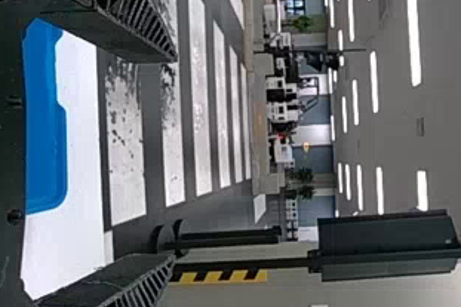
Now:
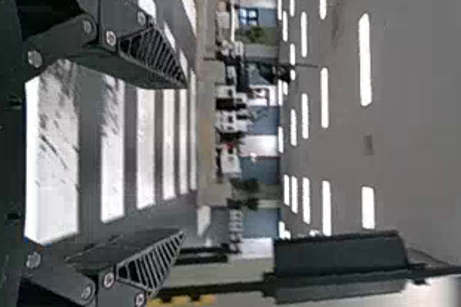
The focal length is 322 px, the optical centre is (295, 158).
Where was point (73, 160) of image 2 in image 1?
[139, 152]
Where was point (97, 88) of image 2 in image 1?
[156, 86]
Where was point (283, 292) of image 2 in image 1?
[329, 269]
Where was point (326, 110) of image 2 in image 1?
[376, 94]
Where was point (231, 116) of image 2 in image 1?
[282, 106]
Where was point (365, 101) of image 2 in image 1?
[415, 82]
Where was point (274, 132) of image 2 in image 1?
[327, 121]
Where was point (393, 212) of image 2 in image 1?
[447, 196]
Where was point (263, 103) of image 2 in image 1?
[313, 92]
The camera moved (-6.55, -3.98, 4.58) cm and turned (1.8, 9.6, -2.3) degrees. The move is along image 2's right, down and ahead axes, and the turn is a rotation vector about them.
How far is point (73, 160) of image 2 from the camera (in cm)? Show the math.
In image 1: (139, 152)
Lens distortion: small
Corrected for the turn = (139, 152) rotated by (-1.8, -9.6, 2.3) degrees = (66, 154)
Disparity in x = 66 - 73 = -7 px, too small to triangulate
Estimated depth: about 186.0 cm
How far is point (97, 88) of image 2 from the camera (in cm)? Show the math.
In image 1: (156, 86)
Lens distortion: small
Corrected for the turn = (156, 86) rotated by (-1.8, -9.6, 2.3) degrees = (91, 83)
Disparity in x = 91 - 97 = -6 px, too small to triangulate
Estimated depth: about 219.7 cm
